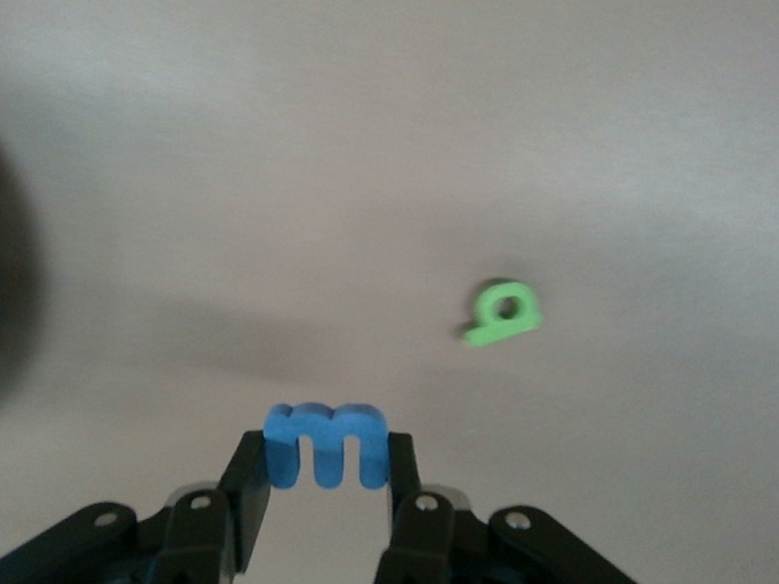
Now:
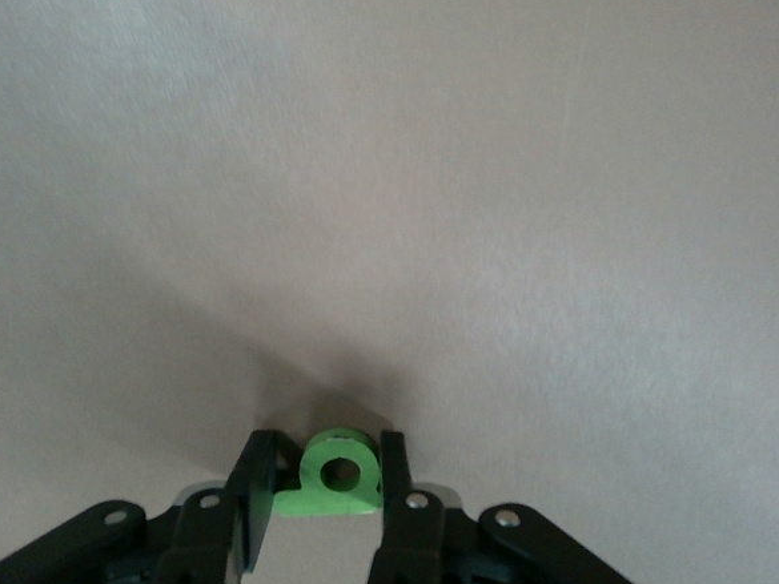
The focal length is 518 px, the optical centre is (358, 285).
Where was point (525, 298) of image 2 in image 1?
[574, 126]
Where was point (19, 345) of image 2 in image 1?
[257, 291]
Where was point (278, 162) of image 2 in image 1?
[372, 105]
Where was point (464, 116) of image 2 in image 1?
[483, 18]
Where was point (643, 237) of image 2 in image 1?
[645, 45]
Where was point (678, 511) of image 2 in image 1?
[745, 233]
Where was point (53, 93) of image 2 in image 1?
[216, 123]
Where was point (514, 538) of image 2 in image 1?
on the gripper
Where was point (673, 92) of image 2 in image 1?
out of view
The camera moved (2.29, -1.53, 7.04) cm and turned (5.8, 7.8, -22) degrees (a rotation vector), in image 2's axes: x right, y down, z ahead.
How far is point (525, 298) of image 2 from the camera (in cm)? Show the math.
Same point in image 1: (574, 126)
Lens distortion: small
With the camera's turn undone = (574, 126) rotated by (-5.8, -7.8, 22) degrees = (524, 260)
Disparity in y = 260 - 298 = -38 px
Pixels from centre = 260 - 285 = -25 px
Depth = (focal length * move down - pixels from centre * move ahead) / disparity = (518 * (-1.53) - (-25) * 7.04) / (-38) = (-792.54 - (-176)) / (-38) = -616.54 / (-38) = 16.2 cm
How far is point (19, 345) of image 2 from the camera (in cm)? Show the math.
Same point in image 1: (257, 291)
Lens distortion: small
With the camera's turn undone = (257, 291) rotated by (-5.8, -7.8, 22) degrees = (178, 290)
Disparity in x = 178 - 19 = 159 px
Pixels from centre = 178 - 358 = -180 px
Depth = (focal length * move right - pixels from centre * move ahead) / disparity = (518 * 2.29 - (-180) * 7.04) / 159 = (1186.22 - (-1267.2)) / 159 = 2453.42 / 159 = 15.4 cm
